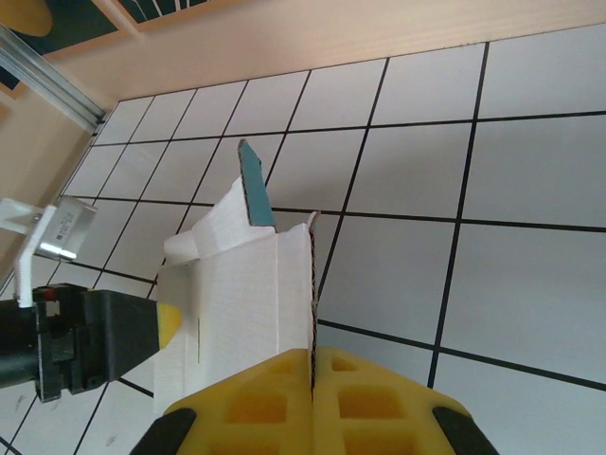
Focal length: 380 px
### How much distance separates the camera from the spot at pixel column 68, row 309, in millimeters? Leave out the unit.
244

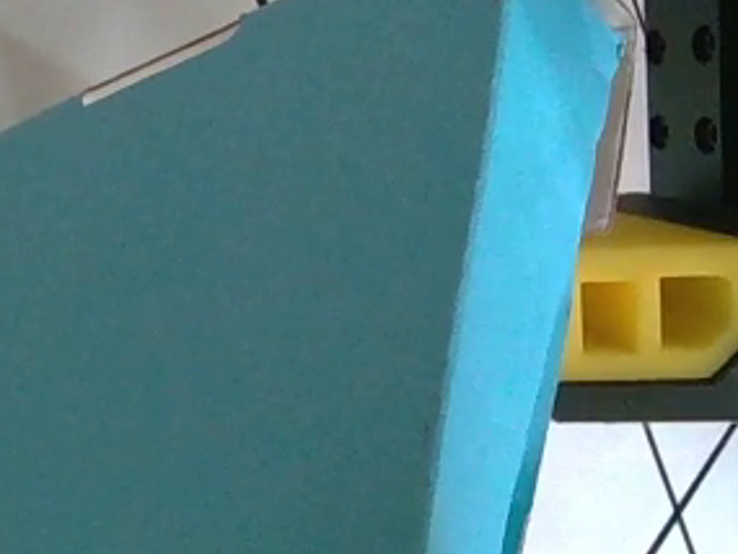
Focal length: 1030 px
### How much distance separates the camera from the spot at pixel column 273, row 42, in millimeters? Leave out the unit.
129

